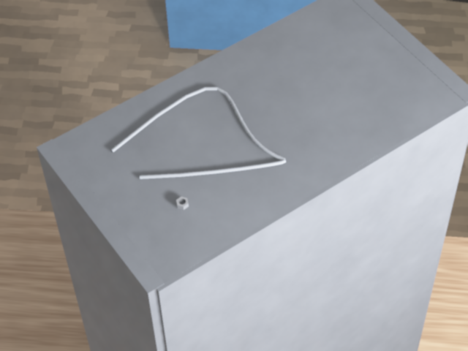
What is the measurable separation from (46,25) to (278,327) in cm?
198.9

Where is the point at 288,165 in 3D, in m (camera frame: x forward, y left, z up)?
(0.978, -0.048, 0.009)

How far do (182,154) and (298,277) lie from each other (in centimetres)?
16.9

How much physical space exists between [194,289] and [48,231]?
2.616 feet

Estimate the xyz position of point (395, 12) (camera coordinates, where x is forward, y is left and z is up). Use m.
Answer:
(2.934, -0.429, 0.433)

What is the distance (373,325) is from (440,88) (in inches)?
13.37

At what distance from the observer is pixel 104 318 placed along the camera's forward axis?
1127 mm

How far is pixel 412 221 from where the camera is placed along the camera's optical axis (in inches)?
44.12

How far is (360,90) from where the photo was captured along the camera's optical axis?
1029 millimetres

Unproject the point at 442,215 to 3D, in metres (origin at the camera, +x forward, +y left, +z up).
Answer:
(1.157, -0.218, -0.042)

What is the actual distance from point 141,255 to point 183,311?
0.068 meters

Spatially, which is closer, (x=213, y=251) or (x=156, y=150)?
(x=213, y=251)

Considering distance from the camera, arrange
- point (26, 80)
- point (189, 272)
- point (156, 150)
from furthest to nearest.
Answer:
point (26, 80) > point (156, 150) > point (189, 272)

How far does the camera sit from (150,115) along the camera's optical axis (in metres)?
1.016

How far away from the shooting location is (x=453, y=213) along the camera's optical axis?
254.4 cm

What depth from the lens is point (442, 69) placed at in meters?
1.042

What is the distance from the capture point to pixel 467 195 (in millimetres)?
2573

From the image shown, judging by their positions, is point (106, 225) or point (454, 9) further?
point (454, 9)

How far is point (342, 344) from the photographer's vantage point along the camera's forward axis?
123.9 cm

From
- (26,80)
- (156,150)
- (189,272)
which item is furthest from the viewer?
(26,80)

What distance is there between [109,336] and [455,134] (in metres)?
0.412

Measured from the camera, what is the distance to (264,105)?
3.348ft
